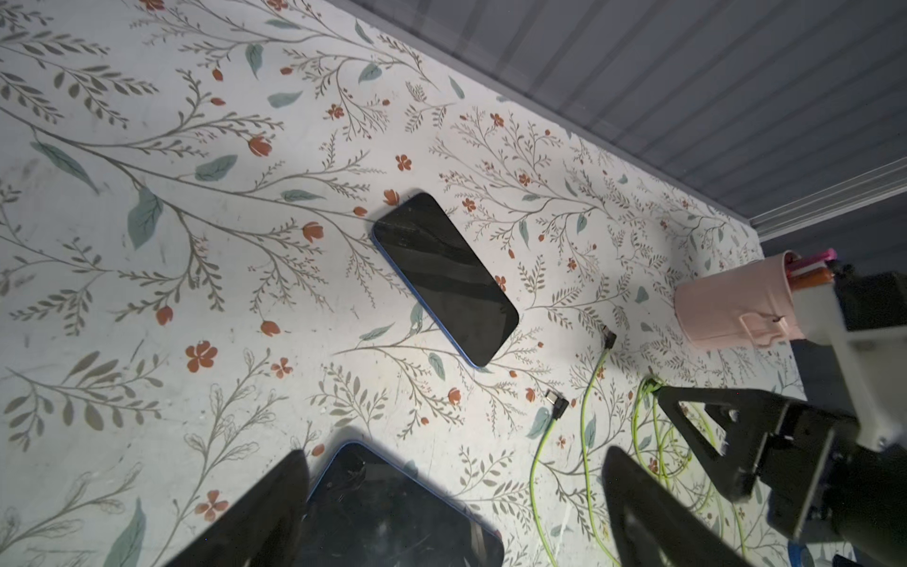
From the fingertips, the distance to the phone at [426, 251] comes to 7.9 inches.
